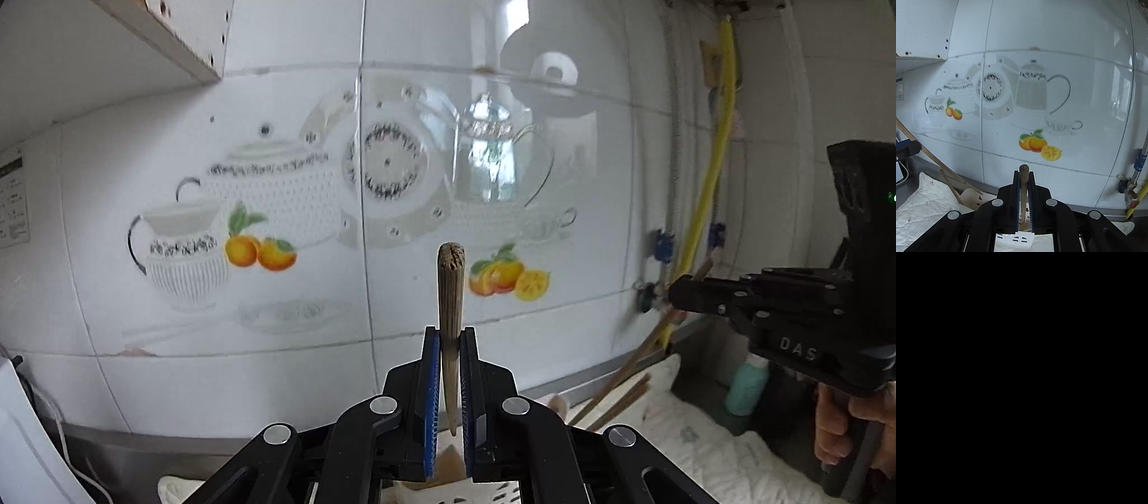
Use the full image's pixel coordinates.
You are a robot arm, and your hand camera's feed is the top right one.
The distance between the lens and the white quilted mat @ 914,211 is 12.4 inches.
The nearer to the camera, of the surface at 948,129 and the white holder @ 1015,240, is the white holder @ 1015,240.
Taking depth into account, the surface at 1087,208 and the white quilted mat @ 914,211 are 22.1 inches apart.
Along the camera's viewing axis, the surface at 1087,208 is 12.0 inches out.
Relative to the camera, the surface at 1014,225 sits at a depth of 2.4 inches.
